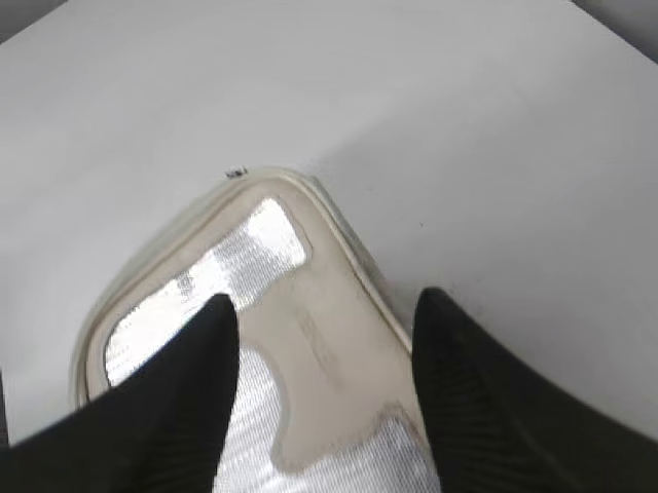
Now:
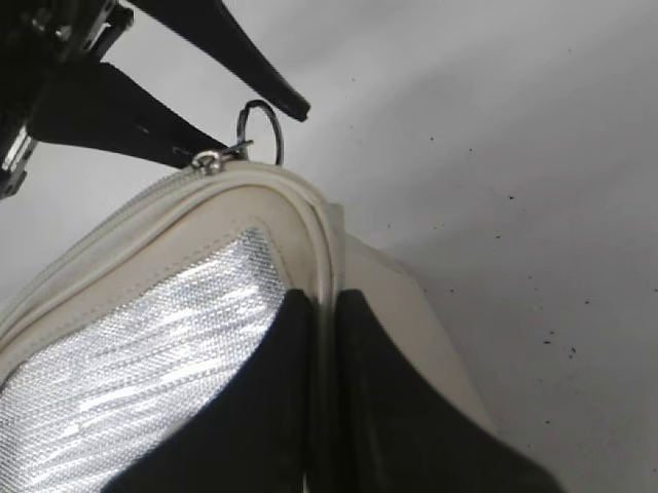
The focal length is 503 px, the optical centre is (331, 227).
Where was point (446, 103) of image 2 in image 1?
[383, 151]
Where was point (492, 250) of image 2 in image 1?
[421, 231]
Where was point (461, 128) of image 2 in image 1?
[393, 164]
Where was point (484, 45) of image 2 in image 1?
[402, 117]
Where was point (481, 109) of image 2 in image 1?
[404, 152]
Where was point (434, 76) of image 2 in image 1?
[373, 136]
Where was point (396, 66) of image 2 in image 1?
[348, 132]
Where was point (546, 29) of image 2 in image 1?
[437, 105]
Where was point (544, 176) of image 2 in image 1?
[446, 185]
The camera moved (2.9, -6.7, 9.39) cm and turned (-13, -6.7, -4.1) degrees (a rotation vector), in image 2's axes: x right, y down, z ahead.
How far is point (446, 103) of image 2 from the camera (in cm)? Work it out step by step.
In image 1: (383, 151)
Lens distortion: small
Corrected for the turn = (383, 151) rotated by (13, 6.7, 4.1) degrees = (459, 32)
Disparity in y = 32 − 103 = -71 px
Pixels from centre = 32 − 227 = -195 px
Depth = (focal length × move down − pixels from centre × move ahead) / disparity = (503 × (-6.7) − (-195) × 9.39) / (-71) = (-3370.1 − (-1831.05)) / (-71) = -1539.05 / (-71) = 21.7 cm
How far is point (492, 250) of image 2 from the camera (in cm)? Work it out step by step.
In image 1: (421, 231)
Lens distortion: small
Corrected for the turn = (421, 231) rotated by (13, 6.7, 4.1) degrees = (490, 123)
Disparity in y = 123 − 250 = -127 px
Pixels from centre = 123 − 227 = -104 px
Depth = (focal length × move down − pixels from centre × move ahead) / disparity = (503 × (-6.7) − (-104) × 9.39) / (-127) = (-3370.1 − (-976.56)) / (-127) = -2393.54 / (-127) = 18.8 cm
